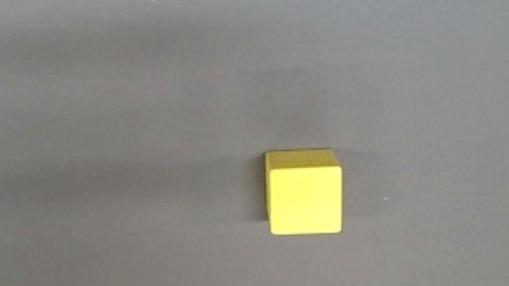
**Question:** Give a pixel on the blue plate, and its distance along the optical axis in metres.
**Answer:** I can't find the blue plate in this picture.

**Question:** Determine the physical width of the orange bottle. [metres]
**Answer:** I'd need a view that shows the orange bottle, and this one doesn't.

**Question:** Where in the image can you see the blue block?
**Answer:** I can't see the blue block here.

**Question:** Locate a yellow block with one point.
**Answer:** [303, 193]

